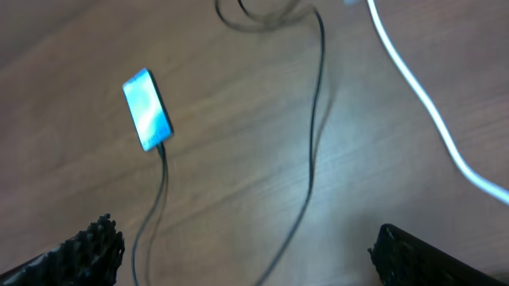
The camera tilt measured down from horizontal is 68°.
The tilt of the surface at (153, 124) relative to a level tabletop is 1°.
